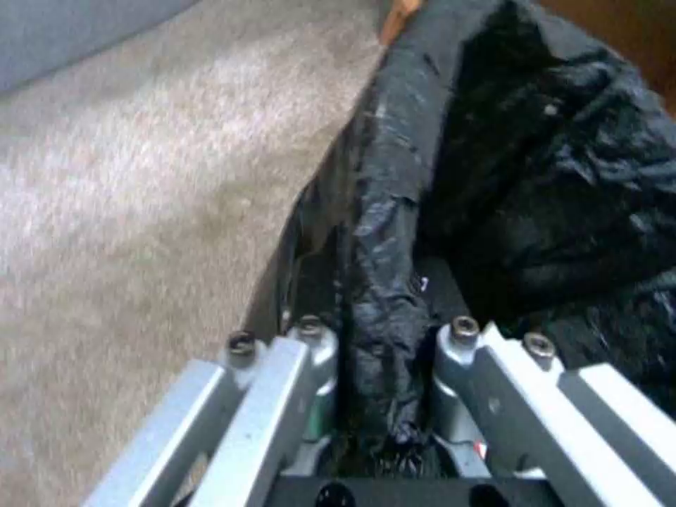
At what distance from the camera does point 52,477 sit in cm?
24.0

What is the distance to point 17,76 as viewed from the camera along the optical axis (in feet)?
1.007

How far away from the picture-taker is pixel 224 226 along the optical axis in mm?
365

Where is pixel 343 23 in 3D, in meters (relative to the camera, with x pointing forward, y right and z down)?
(0.599, 0.010, -0.303)

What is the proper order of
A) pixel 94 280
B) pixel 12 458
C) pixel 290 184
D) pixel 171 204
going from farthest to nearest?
pixel 290 184 > pixel 171 204 > pixel 94 280 > pixel 12 458

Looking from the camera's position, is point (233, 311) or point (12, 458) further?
point (233, 311)

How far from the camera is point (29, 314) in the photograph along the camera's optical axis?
27.1 cm

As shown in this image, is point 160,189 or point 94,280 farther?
point 160,189

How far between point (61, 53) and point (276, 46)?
26.7 cm

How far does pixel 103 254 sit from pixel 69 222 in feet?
0.124

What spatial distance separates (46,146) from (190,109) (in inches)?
5.62

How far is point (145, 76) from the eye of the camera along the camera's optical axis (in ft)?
1.316

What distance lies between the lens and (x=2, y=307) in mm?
266

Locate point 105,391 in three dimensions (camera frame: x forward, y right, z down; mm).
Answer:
(271, -185, 83)

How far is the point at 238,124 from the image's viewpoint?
1.396 ft

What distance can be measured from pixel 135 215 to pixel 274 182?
5.93 inches

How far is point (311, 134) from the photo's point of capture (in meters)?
0.466

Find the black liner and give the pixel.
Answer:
(383, 332)
